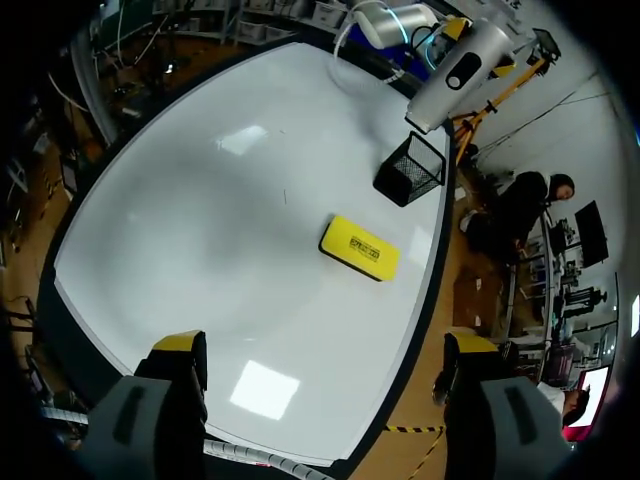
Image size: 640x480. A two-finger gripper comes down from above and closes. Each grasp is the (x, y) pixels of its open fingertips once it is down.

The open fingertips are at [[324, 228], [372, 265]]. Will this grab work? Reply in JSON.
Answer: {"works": false, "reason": "finger_hits_object"}

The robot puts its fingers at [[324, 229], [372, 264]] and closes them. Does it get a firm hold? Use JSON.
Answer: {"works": false, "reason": "finger_hits_object"}

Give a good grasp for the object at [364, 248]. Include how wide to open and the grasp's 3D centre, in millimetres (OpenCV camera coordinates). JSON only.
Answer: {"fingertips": [[343, 277], [375, 231]], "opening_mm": 89, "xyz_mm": [49, 12, 293]}

